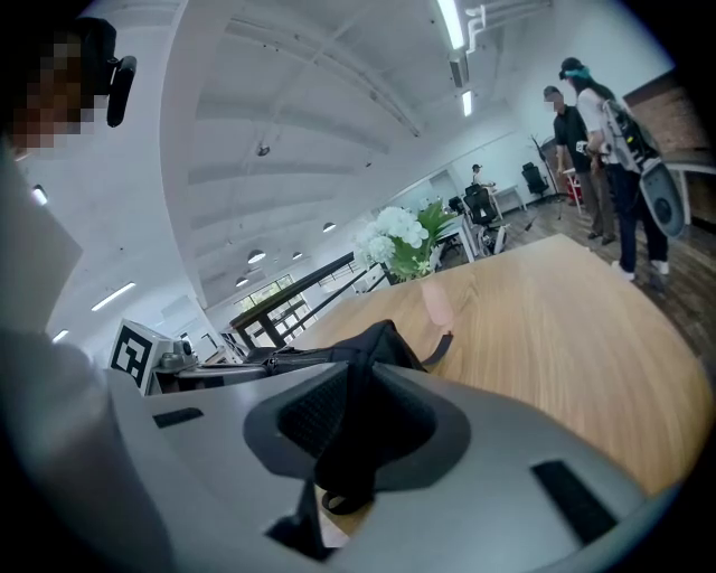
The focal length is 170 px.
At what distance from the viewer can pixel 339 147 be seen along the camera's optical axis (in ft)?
11.13

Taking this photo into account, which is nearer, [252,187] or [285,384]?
[285,384]

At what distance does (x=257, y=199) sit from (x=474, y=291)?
4770mm

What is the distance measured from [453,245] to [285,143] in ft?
12.87

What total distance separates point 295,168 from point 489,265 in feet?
14.30

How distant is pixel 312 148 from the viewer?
3.03 metres

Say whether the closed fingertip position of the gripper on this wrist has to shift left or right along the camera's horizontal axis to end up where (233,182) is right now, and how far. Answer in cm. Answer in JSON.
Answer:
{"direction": "left", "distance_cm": 253.8}

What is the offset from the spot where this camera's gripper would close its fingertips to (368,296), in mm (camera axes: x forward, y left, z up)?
(808, -55, -32)

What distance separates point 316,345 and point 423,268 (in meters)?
0.54

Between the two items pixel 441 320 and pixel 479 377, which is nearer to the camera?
pixel 479 377

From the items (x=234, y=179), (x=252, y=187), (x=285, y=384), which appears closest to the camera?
(x=285, y=384)

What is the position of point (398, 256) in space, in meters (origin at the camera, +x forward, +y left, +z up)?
(0.287, -0.068, 0.041)

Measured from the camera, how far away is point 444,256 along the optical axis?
10.898ft

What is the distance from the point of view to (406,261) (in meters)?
0.29

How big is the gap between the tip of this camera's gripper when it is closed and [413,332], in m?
0.34

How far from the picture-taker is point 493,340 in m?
0.24

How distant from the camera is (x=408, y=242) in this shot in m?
0.26

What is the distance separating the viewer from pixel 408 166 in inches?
179.44

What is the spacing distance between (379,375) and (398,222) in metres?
0.23

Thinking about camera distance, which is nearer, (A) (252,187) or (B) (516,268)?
(B) (516,268)

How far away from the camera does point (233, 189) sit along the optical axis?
9.220 feet

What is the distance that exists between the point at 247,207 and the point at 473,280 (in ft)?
15.95

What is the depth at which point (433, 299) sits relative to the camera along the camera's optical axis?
0.36 m

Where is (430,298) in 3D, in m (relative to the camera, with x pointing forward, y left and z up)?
(0.366, -0.160, -0.041)

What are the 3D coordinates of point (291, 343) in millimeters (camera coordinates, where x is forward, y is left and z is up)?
(815, 357, -327)

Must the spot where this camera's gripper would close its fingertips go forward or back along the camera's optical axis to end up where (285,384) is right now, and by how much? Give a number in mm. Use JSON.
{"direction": "back", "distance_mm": 36}

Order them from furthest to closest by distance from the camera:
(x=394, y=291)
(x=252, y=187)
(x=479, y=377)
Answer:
(x=252, y=187)
(x=394, y=291)
(x=479, y=377)
